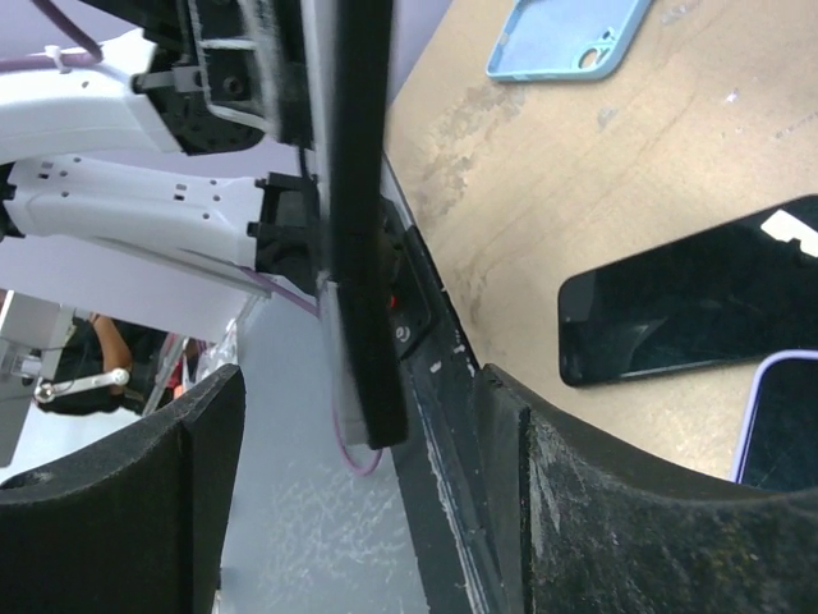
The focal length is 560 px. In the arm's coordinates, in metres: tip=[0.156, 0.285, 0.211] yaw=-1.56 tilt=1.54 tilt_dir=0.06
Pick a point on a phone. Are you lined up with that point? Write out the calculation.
Phone: pixel (740, 293)
Where the gripper would land, going straight down: (756, 489)
Gap right in the image ≈ 0.030 m (measured in the arm's xy plane; from this camera angle, the point appears left of the landing spot)
Gap up in the image ≈ 0.083 m
Image right, in the arm's axes = (cos(yaw), sin(yaw)) = (cos(-1.56), sin(-1.56)) = (0.011, -1.000)
Image up, in the arm's axes = (-sin(yaw), cos(yaw)) = (1.000, 0.011)
Move = gap right × image right + gap up × image up = 0.030 × (0.011, -1.000) + 0.083 × (1.000, 0.011) = (0.083, -0.029) m
Goal = tip + move = (0.156, 0.285) + (0.083, -0.029) = (0.239, 0.256) m
Distance to move = √(0.083² + (-0.029)²) = 0.088 m
Lined up (within 0.02 m)? 0.088 ≥ 0.02, so no
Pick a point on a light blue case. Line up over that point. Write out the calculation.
Light blue case: pixel (564, 41)
Where the gripper would land, going straight down: (756, 489)
Gap right in the image ≈ 0.001 m
Gap up in the image ≈ 0.341 m
Image right, in the arm's axes = (cos(yaw), sin(yaw)) = (cos(-1.56), sin(-1.56)) = (0.011, -1.000)
Image up, in the arm's axes = (-sin(yaw), cos(yaw)) = (1.000, 0.011)
Move = gap right × image right + gap up × image up = 0.001 × (0.011, -1.000) + 0.341 × (1.000, 0.011) = (0.341, 0.003) m
Goal = tip + move = (0.156, 0.285) + (0.341, 0.003) = (0.497, 0.288) m
Distance to move = √(0.341² + 0.003²) = 0.341 m
Already lined up (within 0.02 m)? 0.341 ≥ 0.02, so no
